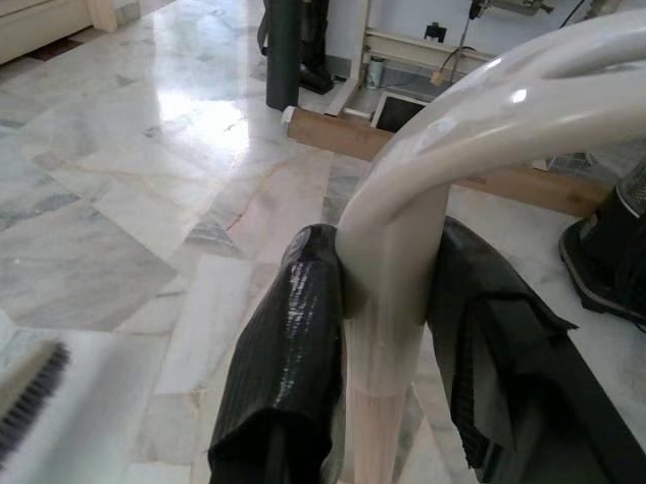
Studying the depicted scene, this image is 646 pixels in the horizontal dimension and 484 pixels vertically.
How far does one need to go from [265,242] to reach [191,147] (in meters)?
0.474

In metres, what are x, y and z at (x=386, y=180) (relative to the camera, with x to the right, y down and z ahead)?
(0.010, -0.010, 0.067)

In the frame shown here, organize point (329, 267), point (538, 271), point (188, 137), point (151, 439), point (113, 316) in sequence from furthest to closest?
point (188, 137), point (538, 271), point (113, 316), point (151, 439), point (329, 267)

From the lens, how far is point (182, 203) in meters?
1.138

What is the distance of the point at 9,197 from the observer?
1.088m

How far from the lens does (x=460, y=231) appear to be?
81 millimetres

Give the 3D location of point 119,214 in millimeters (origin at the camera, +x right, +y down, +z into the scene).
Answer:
(-537, -73, 1087)

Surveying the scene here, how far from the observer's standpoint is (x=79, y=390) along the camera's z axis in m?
0.776

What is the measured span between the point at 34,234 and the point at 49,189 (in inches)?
6.96

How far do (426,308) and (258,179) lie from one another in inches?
46.70

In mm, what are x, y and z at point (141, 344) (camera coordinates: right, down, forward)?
(-375, 213, 850)

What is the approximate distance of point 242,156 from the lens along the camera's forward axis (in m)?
1.310

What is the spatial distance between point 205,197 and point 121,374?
533 mm

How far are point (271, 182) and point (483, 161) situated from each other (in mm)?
1203

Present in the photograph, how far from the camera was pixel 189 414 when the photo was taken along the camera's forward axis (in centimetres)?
76.7

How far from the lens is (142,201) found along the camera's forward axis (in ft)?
3.701

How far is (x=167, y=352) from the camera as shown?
84.6cm

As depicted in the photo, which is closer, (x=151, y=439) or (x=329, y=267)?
(x=329, y=267)

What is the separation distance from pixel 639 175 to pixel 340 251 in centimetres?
116.0

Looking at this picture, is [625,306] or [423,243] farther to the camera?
[625,306]

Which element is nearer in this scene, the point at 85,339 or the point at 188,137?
the point at 85,339

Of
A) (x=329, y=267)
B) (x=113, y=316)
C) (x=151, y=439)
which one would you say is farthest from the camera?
(x=113, y=316)

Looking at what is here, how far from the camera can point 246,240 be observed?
106.9 cm
